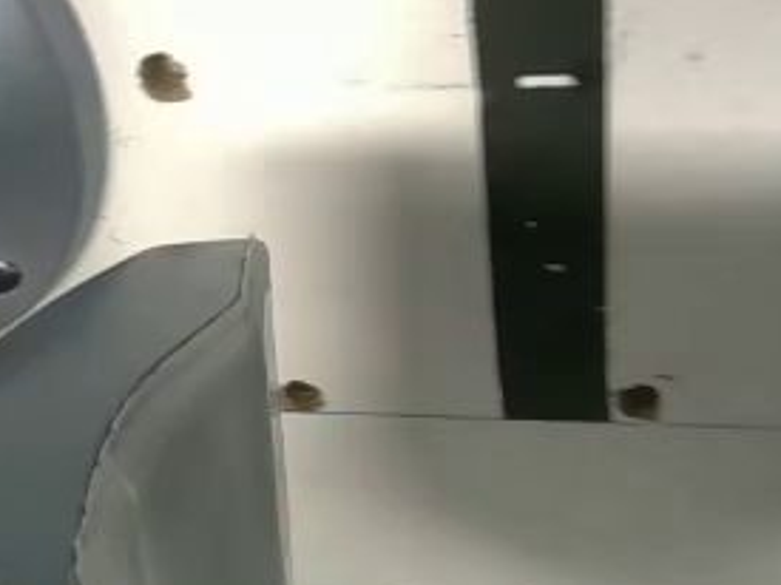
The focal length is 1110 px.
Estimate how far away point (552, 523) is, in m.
0.226
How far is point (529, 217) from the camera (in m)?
0.186
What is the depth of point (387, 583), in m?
0.249
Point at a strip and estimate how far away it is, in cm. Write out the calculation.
Location: (526, 44)
Edge pixels: (475, 47), (603, 46)
Size in the image = √((603 − 475)² + (47 − 46)²) = 128 px
Physical size ≈ 1.9 cm
Depth = focal length × physical size ÷ size in the image = 1110 × 1.9 ÷ 128 = 16.5 cm
